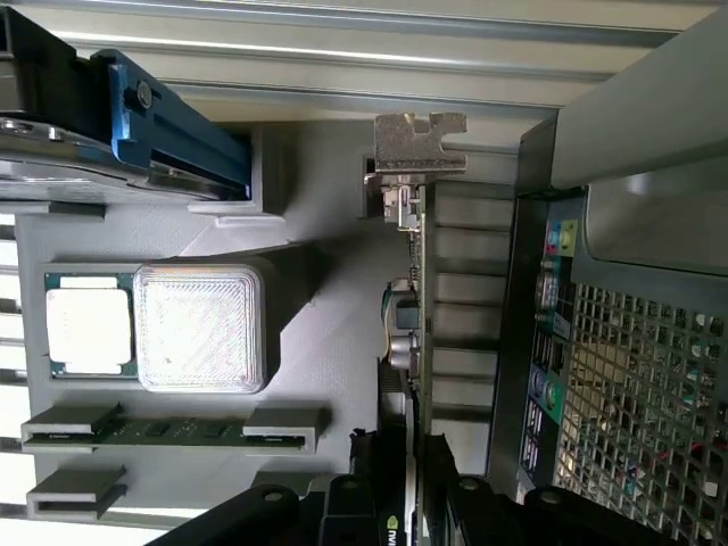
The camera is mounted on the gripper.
Taking depth into account, what's the distance between the white square block near (203, 328) and the tray near (331, 364), in centimetres? Reply in plain English.

A straight line from the white square block near (203, 328) to the tray near (331, 364) would be 15.1 centimeters long.

From the camera, how far is the RAM stick near (172, 430), in centimetres? Reply in plain English.

The camera sees the RAM stick near (172, 430) at a depth of 23.4 centimeters.

In this picture, how far from the camera is the point at (223, 287), in centimetres? Reply in plain English.

The estimated depth of the point at (223, 287) from the camera is 9.1 centimeters.

